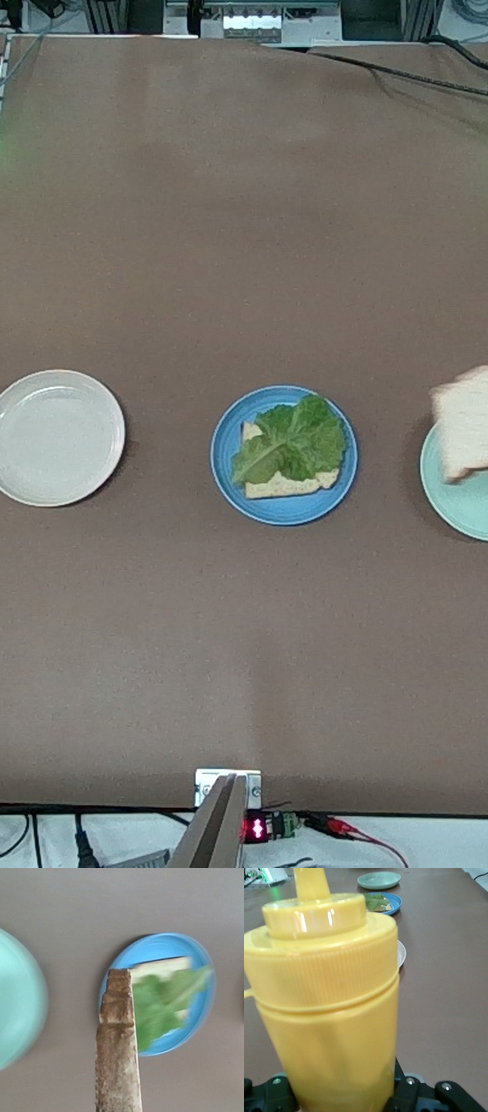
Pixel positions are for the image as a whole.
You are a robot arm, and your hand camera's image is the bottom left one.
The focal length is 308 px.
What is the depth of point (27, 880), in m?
0.36
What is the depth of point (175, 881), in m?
0.46
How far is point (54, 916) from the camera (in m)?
0.39
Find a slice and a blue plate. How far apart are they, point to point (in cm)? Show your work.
Slice: at (119, 1069), depth ≈ 12.8 cm
Blue plate: at (203, 1003), depth ≈ 54.0 cm
Difference in the image plane ≈ 12.5 cm
Depth difference = 54.0 - 12.8 = 41.2 cm
Straight-line distance = sqrt(difference in the image plane^2 + depth difference^2) = sqrt(12.5^2 + 41.2^2) = 43.1 cm
